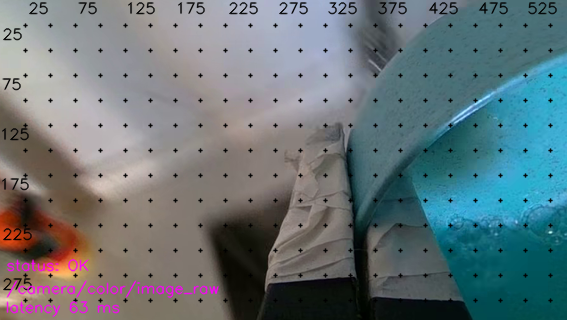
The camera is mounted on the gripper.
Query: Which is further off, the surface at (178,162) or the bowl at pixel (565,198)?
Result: the surface at (178,162)
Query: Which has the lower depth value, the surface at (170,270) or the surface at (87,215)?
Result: the surface at (170,270)
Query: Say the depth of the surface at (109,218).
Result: 20.9 inches
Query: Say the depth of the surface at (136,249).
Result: 19.4 inches
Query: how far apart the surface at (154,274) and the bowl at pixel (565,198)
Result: 16.4 inches
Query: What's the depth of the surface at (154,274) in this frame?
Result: 18.5 inches
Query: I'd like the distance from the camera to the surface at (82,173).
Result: 20.7 inches
